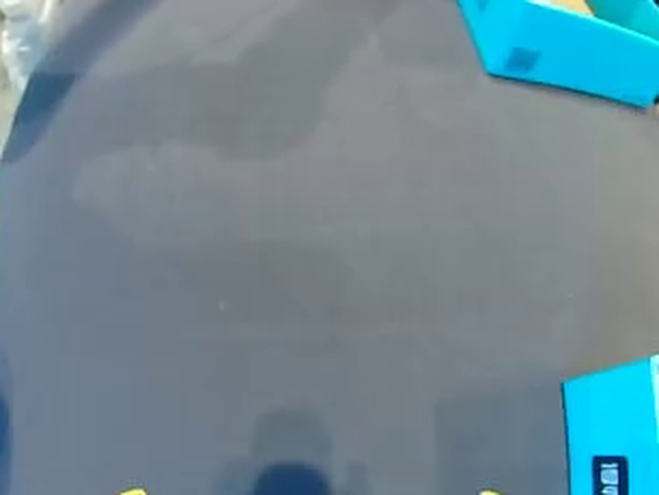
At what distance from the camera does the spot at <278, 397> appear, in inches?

15.3 in.

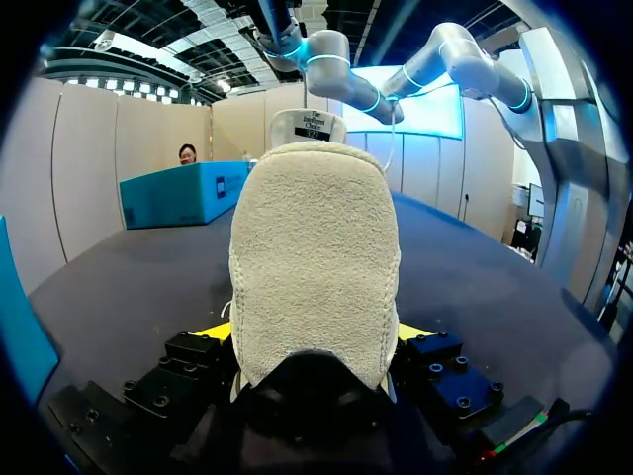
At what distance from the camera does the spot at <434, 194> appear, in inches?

78.1 in.

